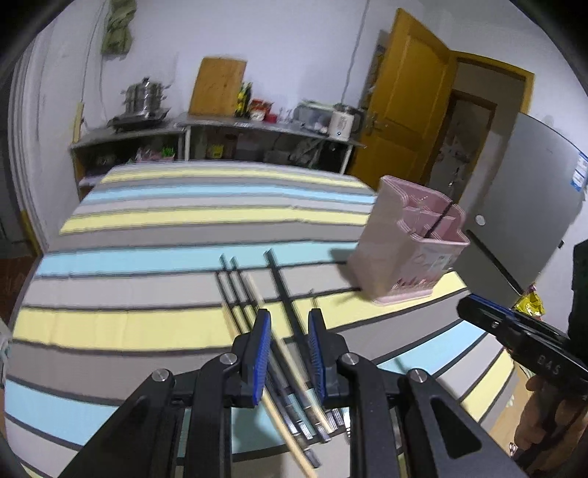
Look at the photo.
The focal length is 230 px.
**Question:** How far back from the lens is the point at (107, 185)?
A) 21.7 inches
B) 14.4 inches
C) 48.8 inches
D) 32.5 inches
**Answer:** B) 14.4 inches

**Question:** From the camera, how far is the point at (135, 139)?
A) 37.5 inches
B) 53.5 inches
**Answer:** A) 37.5 inches

**Question:** How much more remote from the camera is the point at (171, 126) than the point at (321, 348)?
A) 33.6 inches
B) 22.5 inches
**Answer:** A) 33.6 inches

**Question:** The point at (231, 110) — depth?
A) 88.3 inches
B) 157.7 inches
C) 49.4 inches
**Answer:** C) 49.4 inches

**Question:** Say which is nearer to the lens: the point at (282, 239) or the point at (409, 367).
A) the point at (282, 239)
B) the point at (409, 367)
**Answer:** B) the point at (409, 367)

**Question:** Tell me the distance between the point at (282, 239) and the point at (409, 367).
A) 10.1 inches
B) 19.8 inches
**Answer:** A) 10.1 inches

**Question:** Straight-line distance, the point at (171, 126) to the point at (231, 110)?
A) 10.7 inches
B) 19.4 inches
**Answer:** B) 19.4 inches

